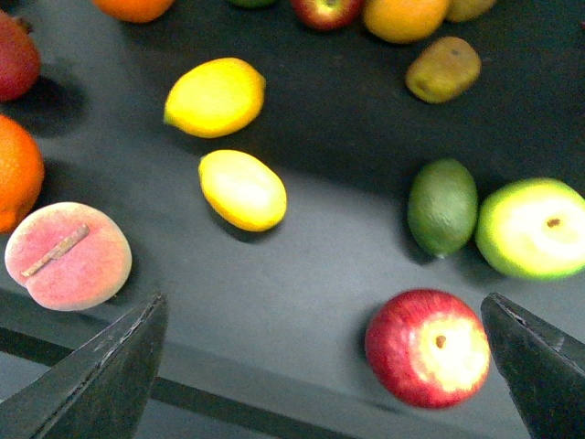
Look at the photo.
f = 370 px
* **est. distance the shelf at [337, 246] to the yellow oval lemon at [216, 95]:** 167 mm.
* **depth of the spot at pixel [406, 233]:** 332 mm.
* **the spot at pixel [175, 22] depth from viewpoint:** 399 mm.
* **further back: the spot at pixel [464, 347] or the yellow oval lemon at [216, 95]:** The yellow oval lemon at [216, 95].
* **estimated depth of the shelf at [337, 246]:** 325 mm.
